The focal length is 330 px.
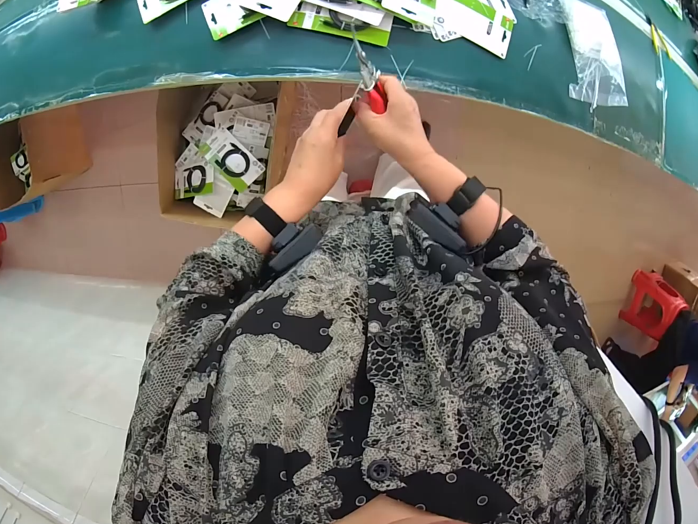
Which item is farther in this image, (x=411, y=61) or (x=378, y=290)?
(x=411, y=61)

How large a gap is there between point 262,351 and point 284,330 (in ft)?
0.069

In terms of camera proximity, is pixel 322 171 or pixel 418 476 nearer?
pixel 418 476

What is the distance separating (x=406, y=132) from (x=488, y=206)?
0.410ft

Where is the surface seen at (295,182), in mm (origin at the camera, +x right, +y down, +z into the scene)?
(-61, -92, 370)

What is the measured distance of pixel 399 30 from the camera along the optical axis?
480 millimetres

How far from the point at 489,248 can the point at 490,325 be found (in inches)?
6.41

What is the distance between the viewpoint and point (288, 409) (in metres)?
0.178

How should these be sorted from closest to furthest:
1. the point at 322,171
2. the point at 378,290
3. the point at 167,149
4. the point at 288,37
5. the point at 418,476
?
the point at 418,476
the point at 378,290
the point at 322,171
the point at 288,37
the point at 167,149

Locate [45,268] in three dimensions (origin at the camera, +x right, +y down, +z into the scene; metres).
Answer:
(-1.847, 0.060, 1.351)

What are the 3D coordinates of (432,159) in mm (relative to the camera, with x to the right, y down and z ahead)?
(99, -116, 355)

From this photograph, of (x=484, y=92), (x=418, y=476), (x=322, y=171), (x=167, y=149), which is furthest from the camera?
(x=167, y=149)

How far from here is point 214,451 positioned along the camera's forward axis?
168mm

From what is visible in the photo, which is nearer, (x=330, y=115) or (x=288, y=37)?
(x=330, y=115)

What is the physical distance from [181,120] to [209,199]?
0.948 ft

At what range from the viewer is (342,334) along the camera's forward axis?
0.211 meters

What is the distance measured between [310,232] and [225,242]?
0.099m

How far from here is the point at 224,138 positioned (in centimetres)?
81.6

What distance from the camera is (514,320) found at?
0.695 feet

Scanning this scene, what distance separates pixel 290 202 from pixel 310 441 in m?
0.268

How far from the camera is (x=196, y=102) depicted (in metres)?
0.894

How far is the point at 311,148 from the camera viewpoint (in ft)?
1.185

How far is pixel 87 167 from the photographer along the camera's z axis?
1117mm
